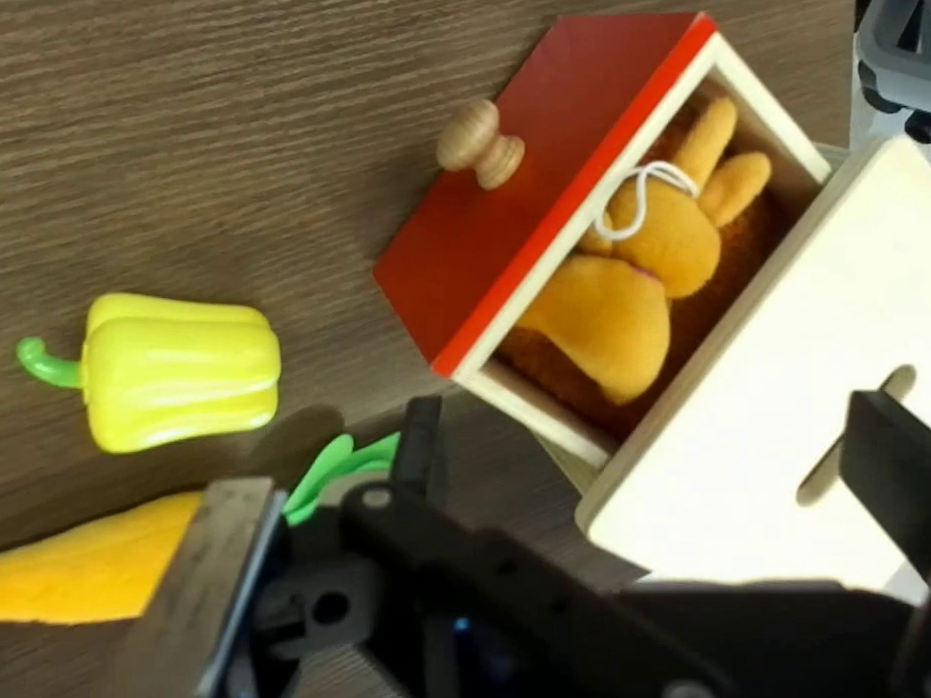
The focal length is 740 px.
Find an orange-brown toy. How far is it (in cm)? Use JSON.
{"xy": [619, 314], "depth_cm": 21.2}
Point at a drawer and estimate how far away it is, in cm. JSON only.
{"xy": [534, 180], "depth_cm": 21.8}
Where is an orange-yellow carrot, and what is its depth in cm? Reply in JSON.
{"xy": [73, 570], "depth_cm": 26.1}
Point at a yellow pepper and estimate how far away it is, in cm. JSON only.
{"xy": [184, 373], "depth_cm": 23.0}
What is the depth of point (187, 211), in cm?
25.4
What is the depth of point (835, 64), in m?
0.332
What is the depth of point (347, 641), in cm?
11.6
